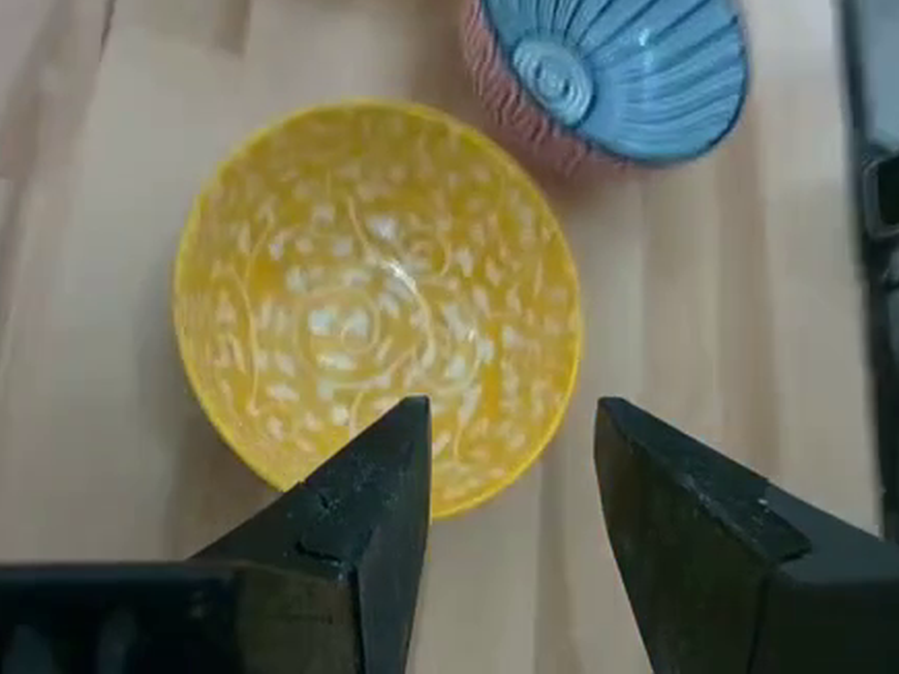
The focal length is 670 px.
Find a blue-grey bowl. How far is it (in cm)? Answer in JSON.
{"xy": [612, 34], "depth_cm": 29.8}
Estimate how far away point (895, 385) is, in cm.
34.7
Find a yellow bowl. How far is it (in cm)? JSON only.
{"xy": [381, 317], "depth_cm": 22.9}
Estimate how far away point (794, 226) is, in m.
0.342
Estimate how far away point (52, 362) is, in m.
0.197
